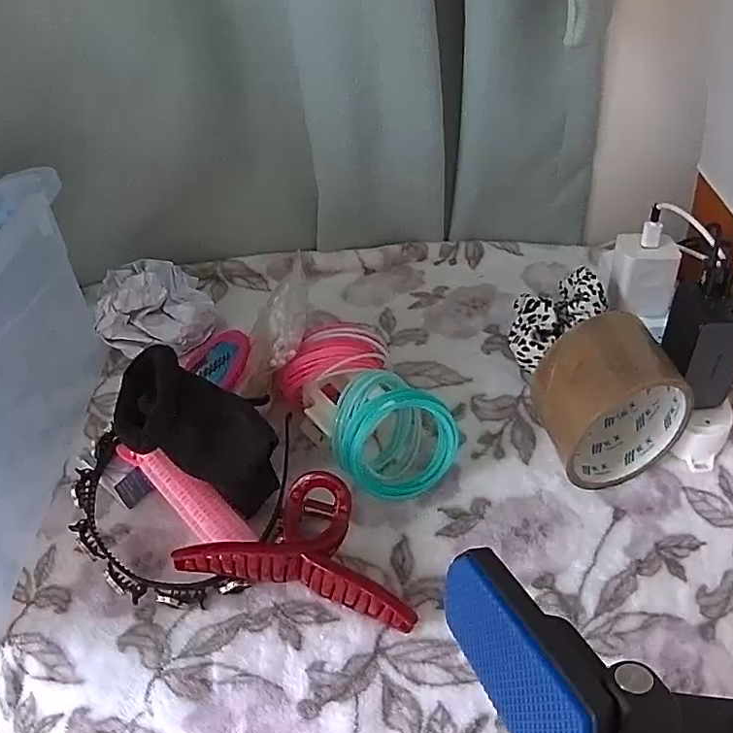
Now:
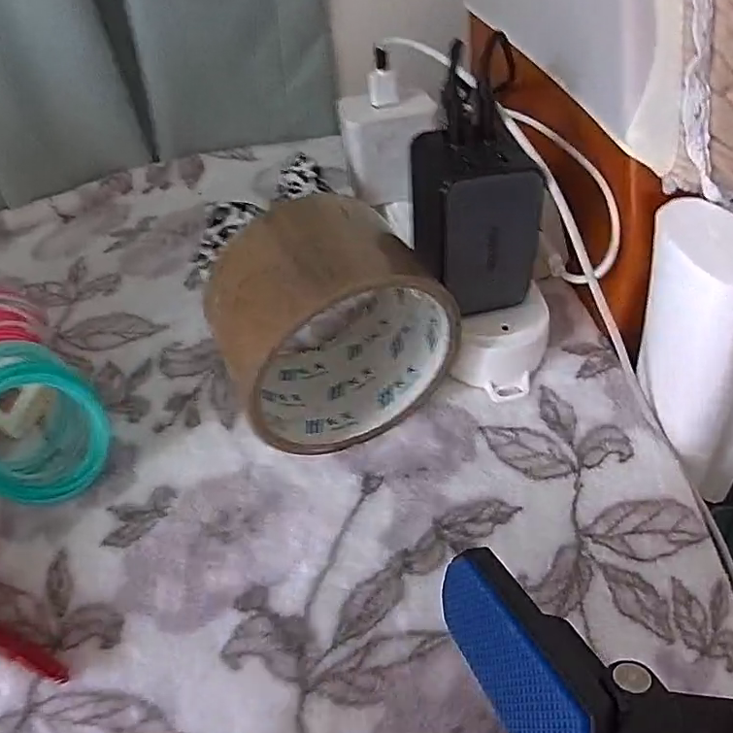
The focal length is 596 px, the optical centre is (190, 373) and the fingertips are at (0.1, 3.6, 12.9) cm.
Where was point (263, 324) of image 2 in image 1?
[592, 398]
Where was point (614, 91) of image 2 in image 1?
out of view
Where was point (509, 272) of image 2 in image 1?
[718, 384]
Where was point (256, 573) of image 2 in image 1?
[547, 564]
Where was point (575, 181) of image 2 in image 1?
out of view
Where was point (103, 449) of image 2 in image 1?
[445, 465]
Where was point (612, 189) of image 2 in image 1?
out of view
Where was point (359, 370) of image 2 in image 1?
[612, 436]
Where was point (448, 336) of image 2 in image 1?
[680, 422]
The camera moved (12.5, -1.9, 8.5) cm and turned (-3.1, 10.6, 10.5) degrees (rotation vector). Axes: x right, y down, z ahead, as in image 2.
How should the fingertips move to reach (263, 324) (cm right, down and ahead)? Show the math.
Same point in image 1: (592, 398)
Lens distortion: too large to triangulate
Estimated depth ≈ 19.0 cm
Right of the camera = (x - centre x) × depth / focal length = (263 - 190) × 19.0 / 596 = 2.3 cm
Down from the camera = (y - centre y) × depth / focal length = (324 - 373) × 19.0 / 596 = -1.6 cm
From the fingertips = (right, down, depth) - fingertips = (2.3, -1.6, 19.0) - (0.1, 3.6, 12.9) = (2.2, -5.2, 6.1) cm
Between the fingers? no
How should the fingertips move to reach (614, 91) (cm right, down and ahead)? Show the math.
Same point in image 1: out of view, so can't triangulate
Estimated depth ≈ 16.7 cm
Right of the camera ≈ 16.3 cm
Down from the camera ≈ -10.8 cm
From the fingertips = (right, down, depth) - fingertips = (16.3, -10.8, 16.7) - (0.1, 3.6, 12.9) = (16.2, -14.4, 3.8) cm
Between the fingers? no
